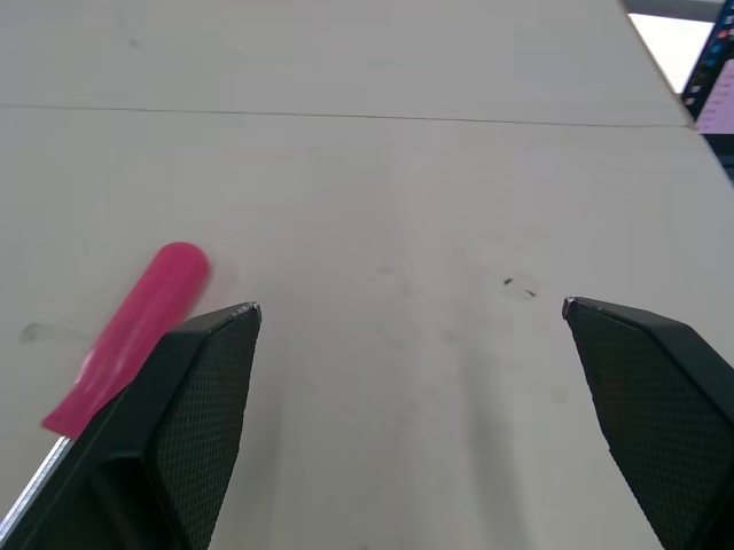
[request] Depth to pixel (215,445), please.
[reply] 0.07 m
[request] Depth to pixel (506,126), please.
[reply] 0.28 m
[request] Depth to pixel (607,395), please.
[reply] 0.09 m
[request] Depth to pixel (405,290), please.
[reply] 0.21 m
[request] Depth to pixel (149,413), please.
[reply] 0.06 m
